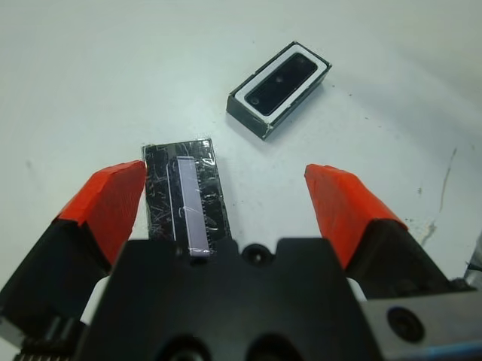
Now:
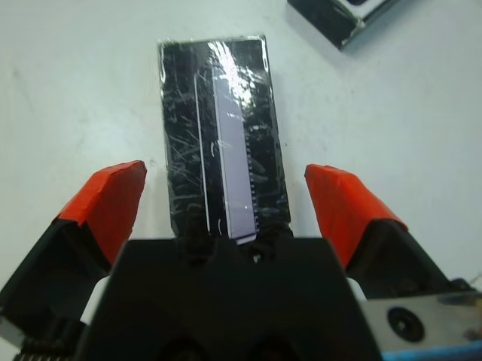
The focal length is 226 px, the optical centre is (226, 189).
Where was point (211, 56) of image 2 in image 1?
[177, 152]
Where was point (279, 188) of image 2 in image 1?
[227, 235]
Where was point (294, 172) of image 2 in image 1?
[240, 222]
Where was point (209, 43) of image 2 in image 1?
[176, 144]
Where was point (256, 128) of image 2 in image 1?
[208, 196]
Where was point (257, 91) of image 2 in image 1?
[208, 172]
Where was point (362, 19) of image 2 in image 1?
[270, 124]
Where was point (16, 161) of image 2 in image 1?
[25, 231]
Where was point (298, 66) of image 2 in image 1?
[237, 152]
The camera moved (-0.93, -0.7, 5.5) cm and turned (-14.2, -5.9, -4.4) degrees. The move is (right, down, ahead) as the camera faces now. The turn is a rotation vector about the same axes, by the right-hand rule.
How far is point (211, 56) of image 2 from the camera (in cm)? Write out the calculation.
Same point in image 1: (177, 152)
Lens distortion: small
With the camera's turn undone = (177, 152) rotated by (14.2, 5.9, 4.4) degrees = (204, 89)
Disparity in y = 89 - 56 = 33 px
Pixels from centre = 89 - 189 = -100 px
Depth = (focal length · move down - pixels from centre · move ahead) / disparity = (226 · (-0.7) - (-100) · 5.5) / 33 = (-158.2 - (-550)) / 33 = 391.8 / 33 = 11.9 cm
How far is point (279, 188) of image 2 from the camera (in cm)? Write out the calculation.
Same point in image 1: (227, 235)
Lens distortion: small
With the camera's turn undone = (227, 235) rotated by (14.2, 5.9, 4.4) degrees = (249, 179)
Disparity in x = 249 - 279 = -30 px
Pixels from centre = 249 - 226 = 23 px
Depth = (focal length · move right - pixels from centre · move ahead) / disparity = (226 · (-0.93) - 23 · 5.5) / (-30) = (-210.18 - 126.5) / (-30) = -336.68 / (-30) = 11.2 cm
